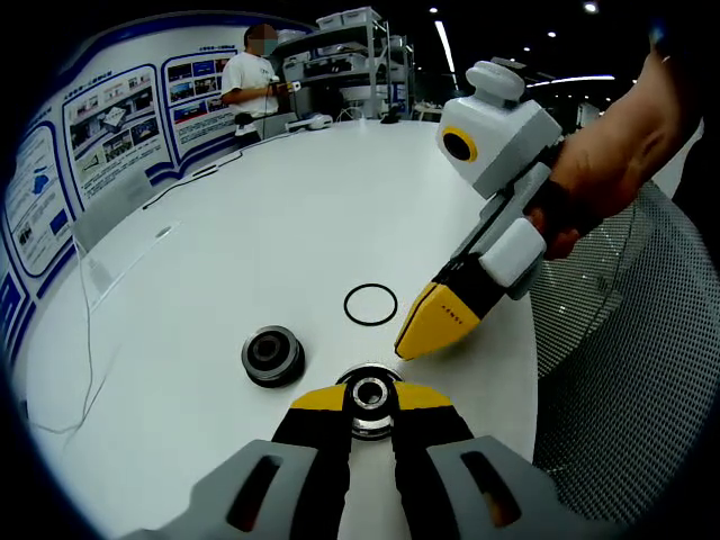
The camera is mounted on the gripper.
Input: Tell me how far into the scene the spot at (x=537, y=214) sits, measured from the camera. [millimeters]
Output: about 94 mm
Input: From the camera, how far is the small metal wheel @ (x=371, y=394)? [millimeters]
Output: about 125 mm
